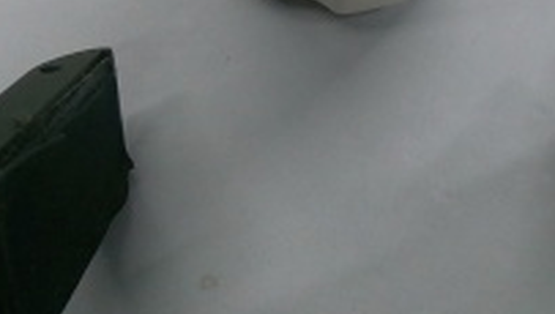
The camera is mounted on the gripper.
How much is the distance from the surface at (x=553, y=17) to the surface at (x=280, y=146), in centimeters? 5.8
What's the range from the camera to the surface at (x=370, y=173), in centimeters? 9.9
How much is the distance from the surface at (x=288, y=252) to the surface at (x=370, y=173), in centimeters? 1.9
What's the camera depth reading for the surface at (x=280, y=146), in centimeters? 10.1
